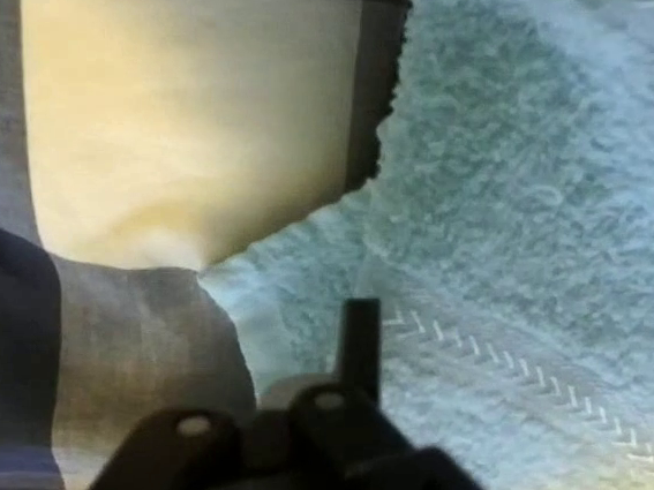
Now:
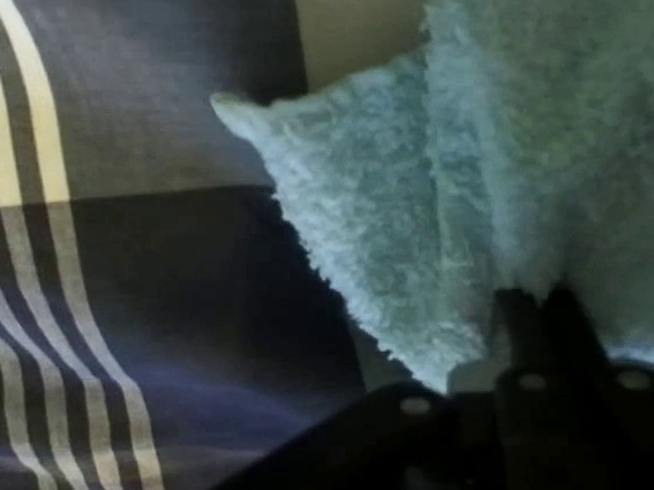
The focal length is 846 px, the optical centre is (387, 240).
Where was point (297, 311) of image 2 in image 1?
[0, 347]
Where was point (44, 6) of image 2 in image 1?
out of view
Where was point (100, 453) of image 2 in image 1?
out of view
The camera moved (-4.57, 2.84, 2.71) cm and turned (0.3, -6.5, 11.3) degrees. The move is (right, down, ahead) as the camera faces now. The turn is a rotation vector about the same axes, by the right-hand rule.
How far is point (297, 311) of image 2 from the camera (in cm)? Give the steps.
In image 1: (0, 347)
Lens distortion: small
With the camera's turn undone = (0, 347) rotated by (-0.3, 6.5, -11.3) degrees = (137, 408)
Disparity in x = 137 - 297 = -160 px
Pixels from centre = 137 - 387 = -250 px
Depth = (focal length × move right - pixels from centre × move ahead) / disparity = (846 × (-4.57) - (-250) × 2.71) / (-160) = (-3866.22 - (-677.5)) / (-160) = -3188.72 / (-160) = 19.9 cm
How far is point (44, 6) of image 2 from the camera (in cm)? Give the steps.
In image 1: out of view, so can't triangulate
Estimated depth ≈ 17.2 cm
